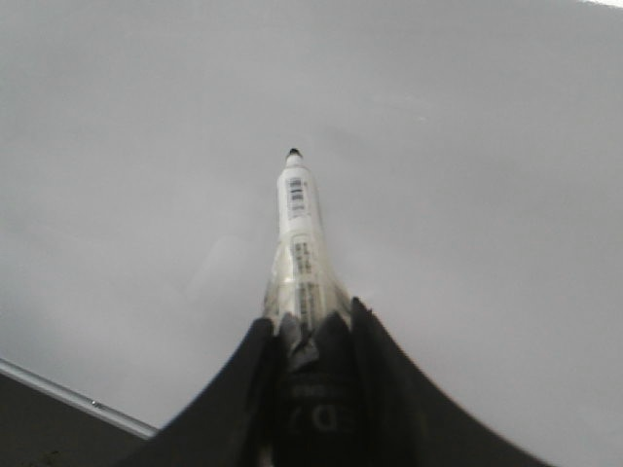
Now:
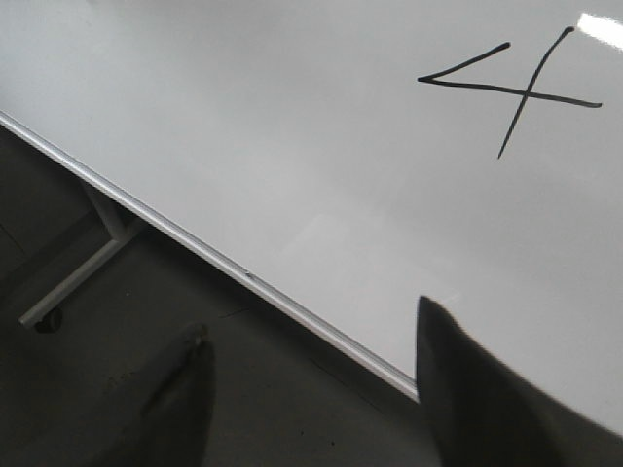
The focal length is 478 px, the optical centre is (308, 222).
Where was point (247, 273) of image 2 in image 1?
[94, 403]
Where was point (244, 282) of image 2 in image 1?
[94, 412]
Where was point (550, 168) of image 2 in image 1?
[374, 271]
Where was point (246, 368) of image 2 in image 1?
hidden
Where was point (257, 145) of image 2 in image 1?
[58, 267]
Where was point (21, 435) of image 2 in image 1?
out of view
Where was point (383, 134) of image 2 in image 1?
[191, 246]
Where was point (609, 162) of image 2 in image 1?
[432, 261]
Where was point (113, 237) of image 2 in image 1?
out of view
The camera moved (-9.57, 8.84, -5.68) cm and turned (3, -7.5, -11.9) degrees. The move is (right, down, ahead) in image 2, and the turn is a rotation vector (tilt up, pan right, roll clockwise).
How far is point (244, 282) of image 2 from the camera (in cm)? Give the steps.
In image 1: (94, 412)
Lens distortion: small
Corrected for the turn = (94, 412) rotated by (-3, 7.5, 11.9) degrees = (126, 390)
Shift in x = 126 - 244 = -118 px
Pixels from centre = 126 - 308 = -182 px
Depth = (focal length * move right - pixels from centre * move ahead) / shift = (478 * (-9.57) - (-182) * (-5.68)) / (-118) = (-4574.46 - 1033.76) / (-118) = -5608.22 / (-118) = 47.5 cm
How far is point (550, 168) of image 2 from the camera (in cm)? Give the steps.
In image 1: (374, 271)
Lens distortion: small
Corrected for the turn = (374, 271) rotated by (-3, 7.5, 11.9) degrees = (425, 318)
Shift in y = 318 - 168 = 150 px
Pixels from centre = 318 - 222 = 96 px
Depth = (focal length * move down - pixels from centre * move ahead) / shift = (478 * 8.84 - 96 * (-5.68)) / 150 = (4225.52 - (-545.28)) / 150 = 4770.8 / 150 = 31.8 cm
